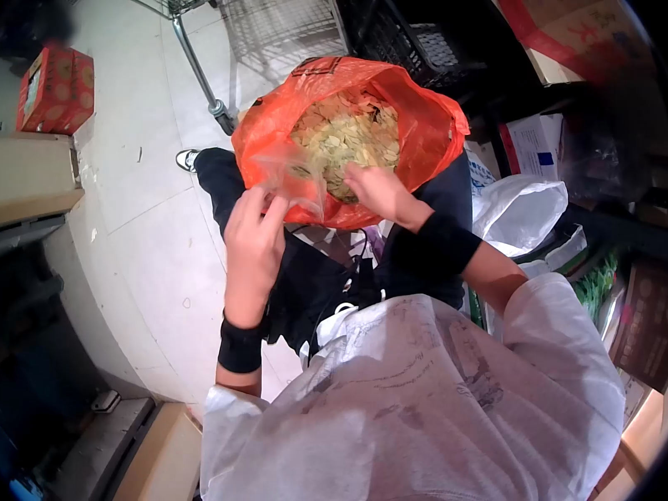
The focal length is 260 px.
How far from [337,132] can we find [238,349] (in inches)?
20.34

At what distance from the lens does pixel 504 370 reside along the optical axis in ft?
0.647

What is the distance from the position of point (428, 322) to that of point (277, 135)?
411mm

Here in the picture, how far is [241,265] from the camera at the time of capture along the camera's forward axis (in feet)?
0.913

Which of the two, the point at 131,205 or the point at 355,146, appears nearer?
the point at 355,146

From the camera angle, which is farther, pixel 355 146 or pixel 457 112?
pixel 355 146

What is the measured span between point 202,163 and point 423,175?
0.714 m

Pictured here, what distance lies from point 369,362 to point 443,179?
1.236 ft

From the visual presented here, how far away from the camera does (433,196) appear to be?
0.486m

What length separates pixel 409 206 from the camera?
0.397 meters

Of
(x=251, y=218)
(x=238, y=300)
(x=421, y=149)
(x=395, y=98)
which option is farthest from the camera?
(x=395, y=98)

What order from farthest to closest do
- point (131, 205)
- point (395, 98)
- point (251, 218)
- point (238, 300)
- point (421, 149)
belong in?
1. point (131, 205)
2. point (395, 98)
3. point (421, 149)
4. point (238, 300)
5. point (251, 218)

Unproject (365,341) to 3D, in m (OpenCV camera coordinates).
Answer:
(0.053, 0.148, 0.397)

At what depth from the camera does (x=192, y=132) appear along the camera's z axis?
900 mm

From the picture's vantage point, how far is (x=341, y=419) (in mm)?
229

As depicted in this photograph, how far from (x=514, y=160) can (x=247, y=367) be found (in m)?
1.143

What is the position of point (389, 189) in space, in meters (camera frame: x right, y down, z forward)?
(0.094, -0.102, 0.417)

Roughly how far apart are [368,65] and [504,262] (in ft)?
1.337

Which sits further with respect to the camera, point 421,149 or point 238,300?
point 421,149

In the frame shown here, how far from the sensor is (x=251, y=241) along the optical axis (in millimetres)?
261

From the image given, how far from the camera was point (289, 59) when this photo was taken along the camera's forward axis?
86.4 cm

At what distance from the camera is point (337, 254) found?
1044 millimetres

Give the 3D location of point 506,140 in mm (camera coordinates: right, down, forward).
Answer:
(711, -445, 805)
